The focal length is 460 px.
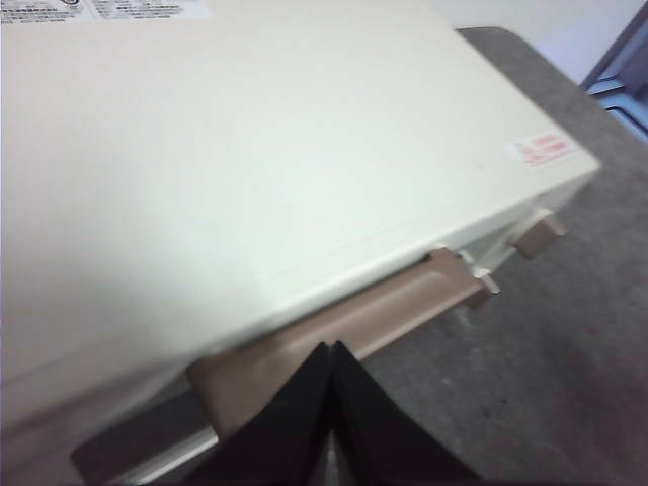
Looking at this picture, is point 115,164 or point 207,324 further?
point 115,164

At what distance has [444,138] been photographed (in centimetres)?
25.9

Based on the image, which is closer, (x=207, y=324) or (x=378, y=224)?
(x=207, y=324)

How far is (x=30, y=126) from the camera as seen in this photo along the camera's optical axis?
17.9 centimetres

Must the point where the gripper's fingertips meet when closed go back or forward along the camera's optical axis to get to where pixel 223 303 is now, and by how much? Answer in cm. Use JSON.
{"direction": "forward", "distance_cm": 3.4}

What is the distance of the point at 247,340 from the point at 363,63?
0.631 feet

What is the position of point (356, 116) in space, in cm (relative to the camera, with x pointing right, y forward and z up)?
(1.4, 24.6, 6.8)

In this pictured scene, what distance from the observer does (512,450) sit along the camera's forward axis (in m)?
0.387

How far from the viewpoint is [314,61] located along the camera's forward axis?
26.8 centimetres

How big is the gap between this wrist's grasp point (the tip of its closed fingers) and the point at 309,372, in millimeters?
22

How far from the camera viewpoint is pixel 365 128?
24.3cm

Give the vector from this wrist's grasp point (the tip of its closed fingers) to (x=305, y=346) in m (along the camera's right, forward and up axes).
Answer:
(-0.011, 0.047, -0.009)

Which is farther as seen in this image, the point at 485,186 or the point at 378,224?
the point at 485,186

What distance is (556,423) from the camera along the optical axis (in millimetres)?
416

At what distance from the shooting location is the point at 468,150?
10.14 inches

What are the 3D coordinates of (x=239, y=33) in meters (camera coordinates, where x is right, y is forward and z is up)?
(-0.052, 0.262, 0.119)

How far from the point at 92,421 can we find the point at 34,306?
0.041m

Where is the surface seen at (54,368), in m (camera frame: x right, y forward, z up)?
(-0.078, 0.130, -0.035)

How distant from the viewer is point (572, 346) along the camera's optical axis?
18.83 inches

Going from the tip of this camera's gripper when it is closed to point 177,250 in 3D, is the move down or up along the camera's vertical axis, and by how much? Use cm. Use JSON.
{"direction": "up", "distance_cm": 2.7}

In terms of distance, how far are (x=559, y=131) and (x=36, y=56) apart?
0.296 meters

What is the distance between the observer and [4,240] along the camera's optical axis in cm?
14.8

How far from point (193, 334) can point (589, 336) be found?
47.7cm

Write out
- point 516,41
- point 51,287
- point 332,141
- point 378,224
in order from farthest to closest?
point 516,41 → point 332,141 → point 378,224 → point 51,287

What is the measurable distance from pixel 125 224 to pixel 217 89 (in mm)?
94

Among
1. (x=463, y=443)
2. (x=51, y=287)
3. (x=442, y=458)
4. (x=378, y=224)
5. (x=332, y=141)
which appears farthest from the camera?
(x=463, y=443)

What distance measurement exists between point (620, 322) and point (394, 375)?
0.988ft
